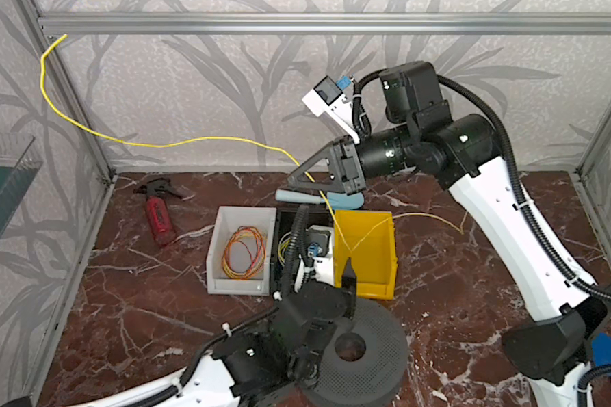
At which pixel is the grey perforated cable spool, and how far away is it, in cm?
(380, 371), 84.7 cm
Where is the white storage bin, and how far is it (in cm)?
(241, 250), 101.5 cm
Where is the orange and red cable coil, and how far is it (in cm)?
(243, 256), 101.3 cm
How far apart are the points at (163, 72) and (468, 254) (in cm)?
75.9
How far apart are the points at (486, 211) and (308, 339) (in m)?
0.24
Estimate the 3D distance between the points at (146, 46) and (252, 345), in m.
0.71
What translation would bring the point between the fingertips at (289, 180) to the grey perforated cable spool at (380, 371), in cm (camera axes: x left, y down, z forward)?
-14.3, 30.9, 16.6
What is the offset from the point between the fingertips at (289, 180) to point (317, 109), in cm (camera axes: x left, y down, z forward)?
-3.9, -8.9, -4.0
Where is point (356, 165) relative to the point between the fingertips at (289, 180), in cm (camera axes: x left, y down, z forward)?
-8.8, -1.4, -6.1
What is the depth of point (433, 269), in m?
1.06
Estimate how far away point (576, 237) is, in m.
1.13
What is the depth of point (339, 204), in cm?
117.4
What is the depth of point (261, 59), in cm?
105.2
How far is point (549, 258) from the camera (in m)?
0.54
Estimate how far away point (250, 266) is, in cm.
100.2
